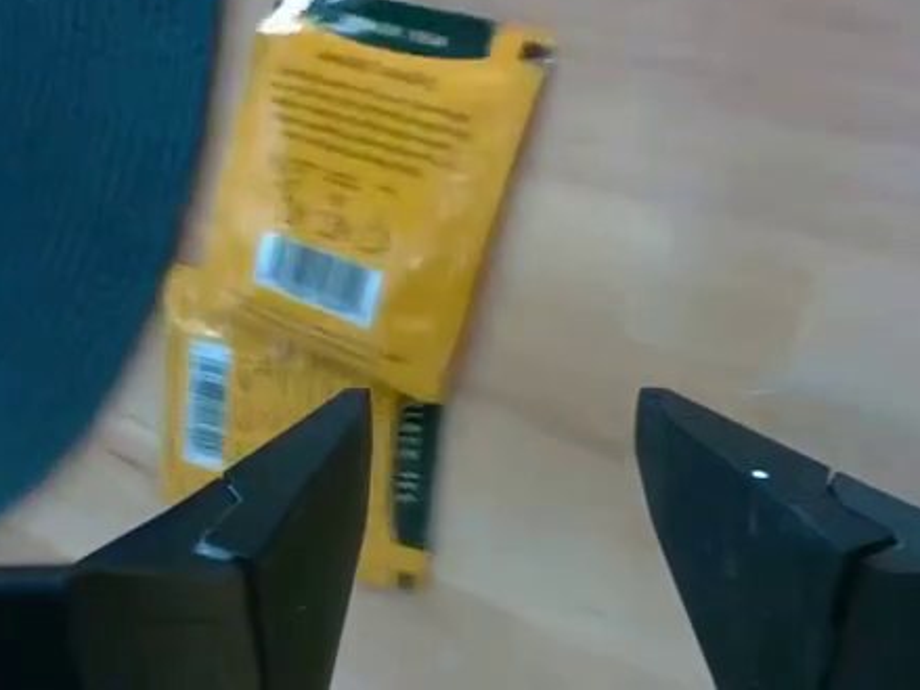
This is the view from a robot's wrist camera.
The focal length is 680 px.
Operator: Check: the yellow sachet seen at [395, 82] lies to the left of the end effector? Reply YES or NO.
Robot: YES.
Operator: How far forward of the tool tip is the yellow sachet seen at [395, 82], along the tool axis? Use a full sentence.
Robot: Moving straight along its axis, the tool tip reaches the level of the yellow sachet seen at [395, 82] after 4.8 cm.
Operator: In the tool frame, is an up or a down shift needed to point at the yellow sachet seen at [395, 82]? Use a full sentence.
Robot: In gripper coordinates, pointing straight at the yellow sachet seen at [395, 82] requires the gripper to move up.
